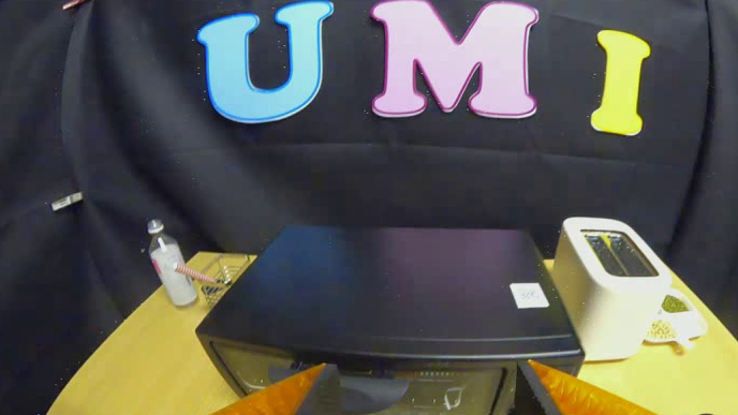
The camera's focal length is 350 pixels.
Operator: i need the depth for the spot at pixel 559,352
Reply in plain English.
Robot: The spot at pixel 559,352 is at a depth of 19.7 cm.
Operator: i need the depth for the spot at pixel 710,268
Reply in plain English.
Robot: The spot at pixel 710,268 is at a depth of 64.4 cm.
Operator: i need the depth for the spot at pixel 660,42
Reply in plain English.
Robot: The spot at pixel 660,42 is at a depth of 60.4 cm.
